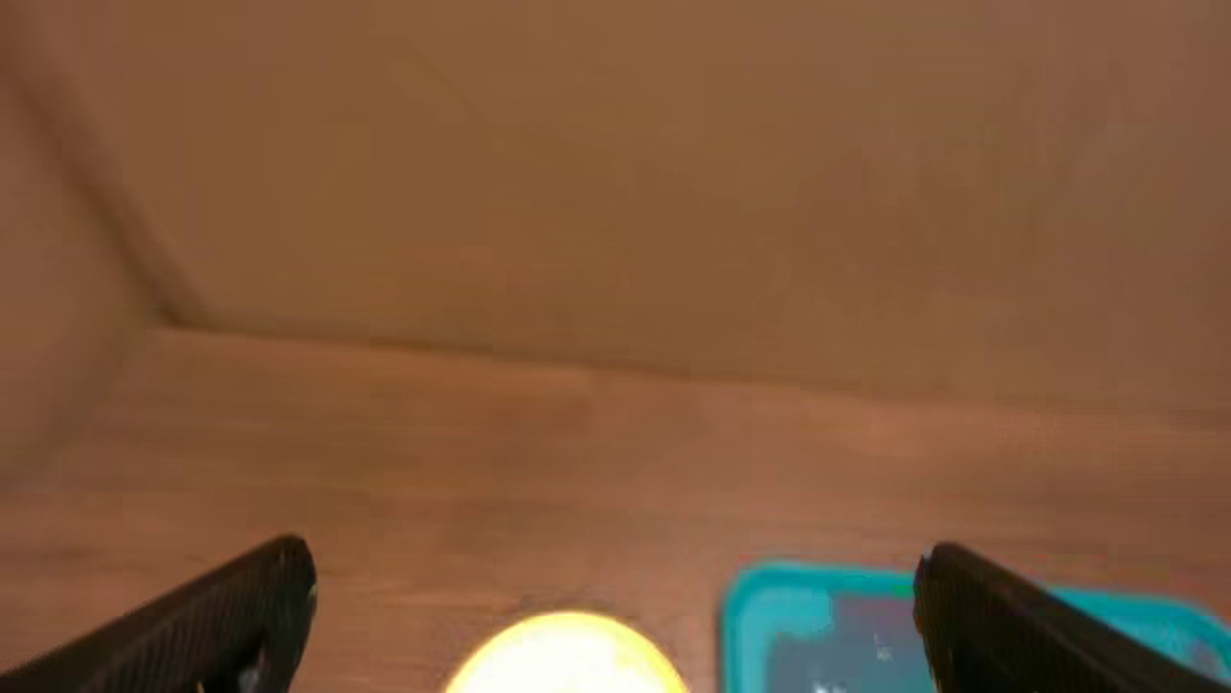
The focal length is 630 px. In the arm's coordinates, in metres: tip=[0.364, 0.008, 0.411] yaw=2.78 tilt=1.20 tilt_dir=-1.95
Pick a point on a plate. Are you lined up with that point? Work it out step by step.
Plate: pixel (568, 661)
Going straight down, the gripper lands: below the image
Gap right in the image ≈ -0.015 m
Gap up in the image ≈ 0.102 m
Image right, in the arm's axes = (cos(yaw), sin(yaw)) = (cos(2.78), sin(2.78)) = (-0.935, 0.354)
Image up, in the arm's axes = (-sin(yaw), cos(yaw)) = (-0.354, -0.935)
Move = gap right × image right + gap up × image up = -0.015 × (-0.935, 0.354) + 0.102 × (-0.354, -0.935) = (-0.022, -0.101) m
Goal = tip + move = (0.364, 0.008) + (-0.022, -0.101) = (0.342, -0.093) m
Length of the move = √((-0.022)² + (-0.101)²) = 0.103 m
Lined up (within 0.02 m)? 0.103 ≥ 0.02, so no
